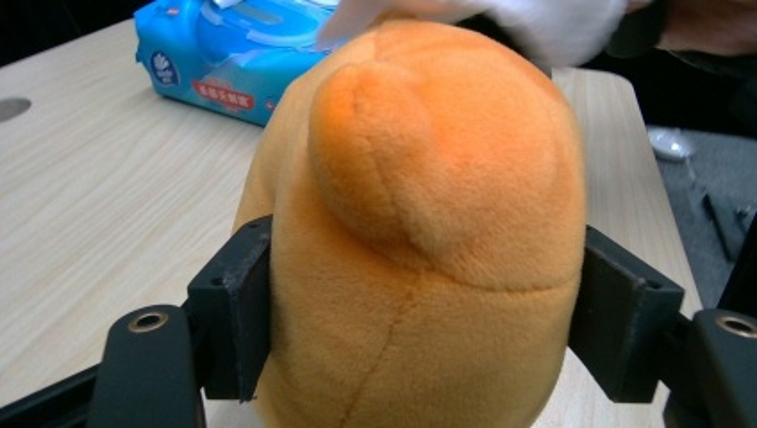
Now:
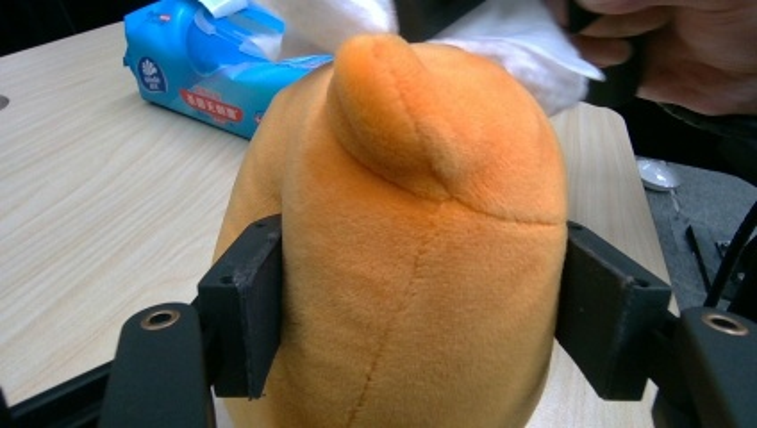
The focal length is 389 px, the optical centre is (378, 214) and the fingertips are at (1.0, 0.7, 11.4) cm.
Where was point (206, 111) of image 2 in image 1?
[218, 100]
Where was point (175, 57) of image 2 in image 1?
[186, 50]
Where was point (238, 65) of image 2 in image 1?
[247, 52]
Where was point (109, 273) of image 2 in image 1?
[141, 257]
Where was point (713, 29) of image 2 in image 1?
out of view
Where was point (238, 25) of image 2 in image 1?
[244, 14]
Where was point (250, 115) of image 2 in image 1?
[262, 101]
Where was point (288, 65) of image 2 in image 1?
[295, 49]
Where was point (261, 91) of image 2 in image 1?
[272, 77]
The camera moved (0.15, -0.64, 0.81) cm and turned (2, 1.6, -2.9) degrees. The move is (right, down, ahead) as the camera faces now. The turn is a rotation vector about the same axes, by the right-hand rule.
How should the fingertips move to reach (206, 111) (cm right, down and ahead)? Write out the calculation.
Same point in image 1: (218, 100)
Lens distortion: small
Without the rotation = (218, 100) rotated by (-2, -1.6, 2.9) degrees = (213, 105)
Disparity in x = 213 - 206 = 7 px, too small to triangulate
Depth by eye ≈ 28.8 cm
Right of the camera ≈ -12.9 cm
Down from the camera ≈ -7.7 cm
Offset = (right, down, depth) - fingertips = (-12.9, -7.7, 28.8) - (1.0, 0.7, 11.4) = (-13.9, -8.4, 17.4) cm
If I closed now, would that point be between the fingertips? no
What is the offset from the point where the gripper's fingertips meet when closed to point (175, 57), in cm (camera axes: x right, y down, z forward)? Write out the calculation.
Same point in image 1: (186, 50)
Lens distortion: small
Without the rotation = (186, 50) rotated by (-2, -1.6, 2.9) degrees = (183, 54)
Disparity in x = 183 - 175 = 8 px, too small to triangulate
Depth by eye ≈ 27.5 cm
Right of the camera ≈ -14.5 cm
Down from the camera ≈ -11.2 cm
Offset = (right, down, depth) - fingertips = (-14.5, -11.2, 27.5) - (1.0, 0.7, 11.4) = (-15.5, -11.9, 16.1) cm
If I closed now, would that point be between the fingertips? no
